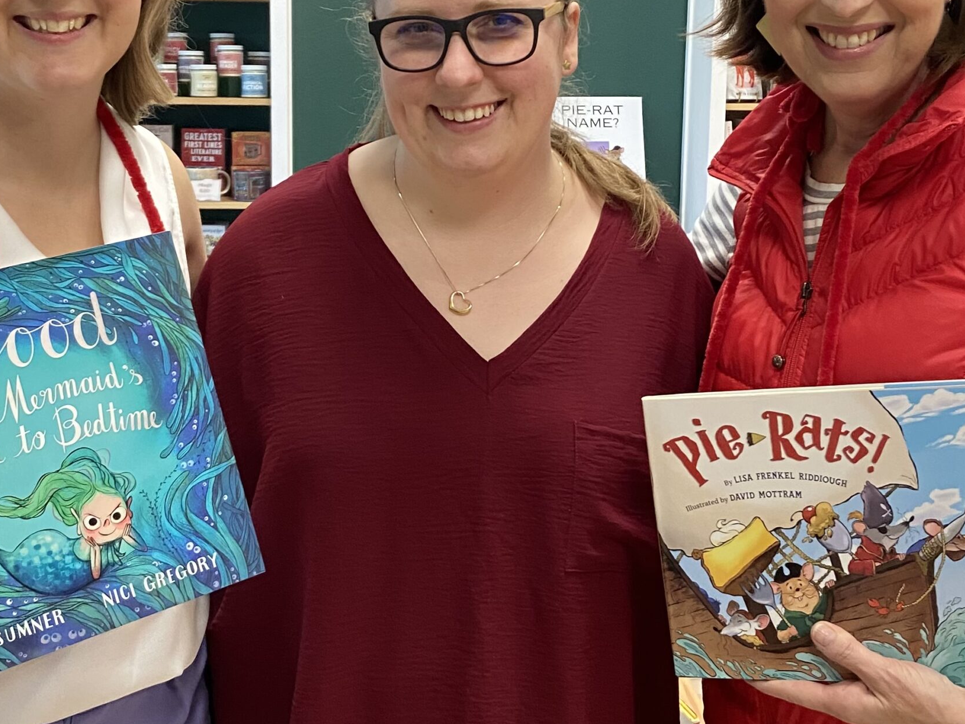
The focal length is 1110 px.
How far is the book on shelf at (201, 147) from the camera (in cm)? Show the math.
Edges: (179, 148), (226, 148)
Real size ≈ 18.2 cm
Size in the image = 226 - 179 = 47 px
Depth = focal length * real size / size in the image = 1110 * 18.2 / 47 = 429.8 cm
